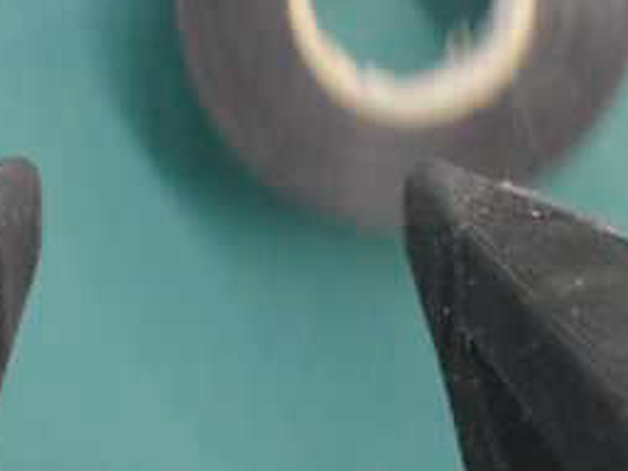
<question>Is the point at (285, 337) or is the point at (452, 278) the farther one from the camera?</question>
<answer>The point at (285, 337), I'd say.</answer>
<question>i need the depth for the point at (217, 212)</question>
<answer>The camera is 255 mm from the point at (217, 212).</answer>
<question>Compute the norm of the vector from the point at (322, 283) to the point at (118, 442).</question>
<answer>Roughly 43 mm in a straight line.</answer>
<question>Camera distance of the point at (322, 283)?</question>
<answer>Estimated at 258 mm.</answer>
<question>From the camera, how far is the point at (118, 442)?</question>
<answer>Roughly 258 mm.</answer>
<question>The point at (116, 462) — depth?</question>
<answer>Close to 259 mm.</answer>
<question>How far is the point at (420, 440) from where the picture was taken?</question>
<answer>Close to 264 mm.</answer>
<question>How far is it from the point at (285, 337) over to the point at (452, 278)?</question>
<answer>Approximately 113 mm.</answer>
